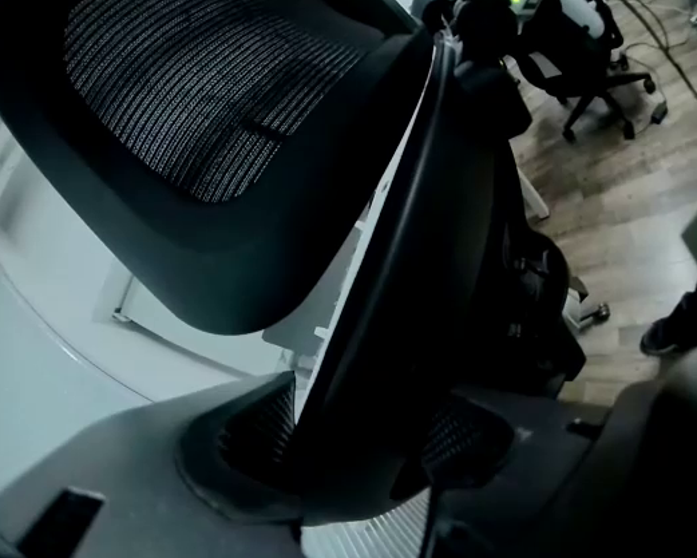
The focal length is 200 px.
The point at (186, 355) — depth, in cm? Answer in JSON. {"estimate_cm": 82.4}
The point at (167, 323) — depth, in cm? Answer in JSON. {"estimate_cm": 78.4}
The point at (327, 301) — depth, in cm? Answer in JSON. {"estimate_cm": 88.5}
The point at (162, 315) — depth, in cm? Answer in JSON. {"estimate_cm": 77.6}
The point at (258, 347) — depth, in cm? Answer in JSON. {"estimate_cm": 93.9}
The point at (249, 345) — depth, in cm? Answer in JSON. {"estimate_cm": 92.3}
